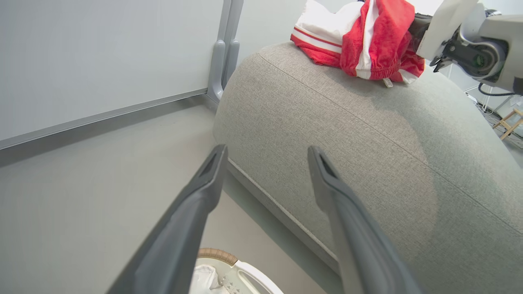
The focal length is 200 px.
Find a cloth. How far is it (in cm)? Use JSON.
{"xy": [356, 39], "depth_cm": 27.2}
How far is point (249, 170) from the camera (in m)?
0.395
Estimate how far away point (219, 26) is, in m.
0.560
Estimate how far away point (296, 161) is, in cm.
31.6
